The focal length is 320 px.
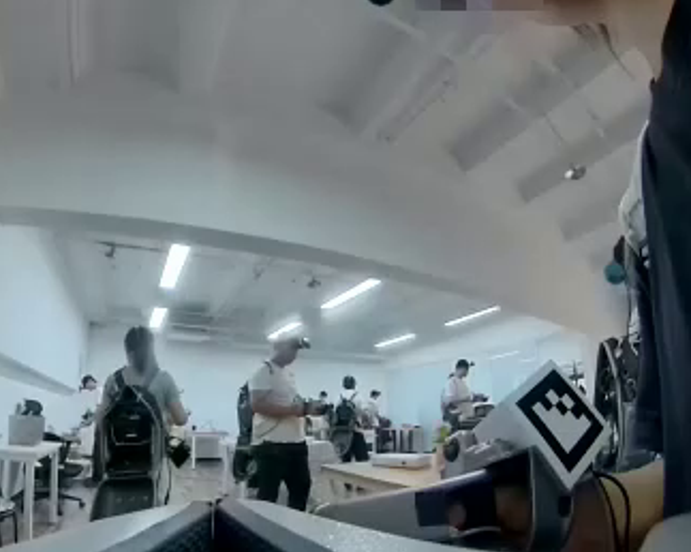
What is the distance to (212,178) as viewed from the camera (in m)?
1.972

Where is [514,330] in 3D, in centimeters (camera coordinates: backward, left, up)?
(-606.5, -311.4, -88.2)

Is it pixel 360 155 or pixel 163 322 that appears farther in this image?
pixel 163 322

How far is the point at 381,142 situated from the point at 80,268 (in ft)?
13.398

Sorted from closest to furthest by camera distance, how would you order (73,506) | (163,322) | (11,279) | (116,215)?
1. (116,215)
2. (11,279)
3. (73,506)
4. (163,322)

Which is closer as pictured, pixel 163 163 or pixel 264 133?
pixel 163 163

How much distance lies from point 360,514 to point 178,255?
12.231 feet

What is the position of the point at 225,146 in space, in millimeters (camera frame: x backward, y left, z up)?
(-2130, 769, 933)

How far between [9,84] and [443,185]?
12.771ft

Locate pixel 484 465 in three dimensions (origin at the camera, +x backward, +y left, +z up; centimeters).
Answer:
(-18.9, -9.4, -11.0)

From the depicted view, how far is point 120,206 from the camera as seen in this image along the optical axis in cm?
153.7

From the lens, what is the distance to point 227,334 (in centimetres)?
540.7

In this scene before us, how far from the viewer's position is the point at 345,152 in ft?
9.305

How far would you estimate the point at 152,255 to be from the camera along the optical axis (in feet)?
11.969

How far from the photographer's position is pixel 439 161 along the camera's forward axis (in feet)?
12.257

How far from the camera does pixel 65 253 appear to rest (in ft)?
10.130

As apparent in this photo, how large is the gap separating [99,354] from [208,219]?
441.2cm

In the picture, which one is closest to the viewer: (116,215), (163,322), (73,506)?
(116,215)

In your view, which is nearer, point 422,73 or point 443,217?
point 422,73

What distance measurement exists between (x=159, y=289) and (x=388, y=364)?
441.4cm

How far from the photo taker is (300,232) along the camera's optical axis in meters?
2.221

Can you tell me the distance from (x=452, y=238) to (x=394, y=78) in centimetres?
151.4

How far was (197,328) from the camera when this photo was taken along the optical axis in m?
5.105
